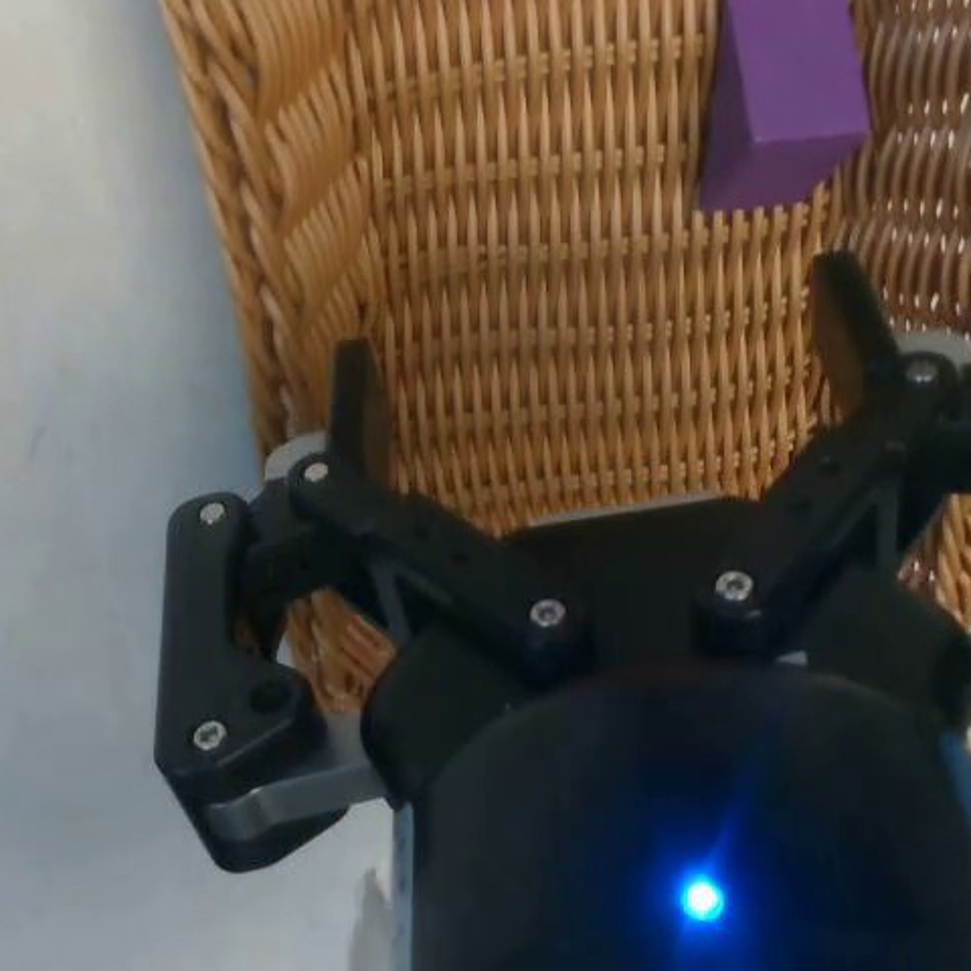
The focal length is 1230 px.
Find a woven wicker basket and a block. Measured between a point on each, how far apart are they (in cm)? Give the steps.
Woven wicker basket: pixel (456, 183), depth ≈ 32.6 cm
Block: pixel (787, 116), depth ≈ 29.6 cm
Difference in the image plane ≈ 7.9 cm
Depth difference = 32.6 - 29.6 = 3.0 cm
Straight-line distance = √(difference in the image plane² + depth difference²) = √(7.9² + 3.0²) = 8.5 cm
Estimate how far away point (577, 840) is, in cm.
10.7
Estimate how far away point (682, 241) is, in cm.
34.0
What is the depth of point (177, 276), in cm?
34.4
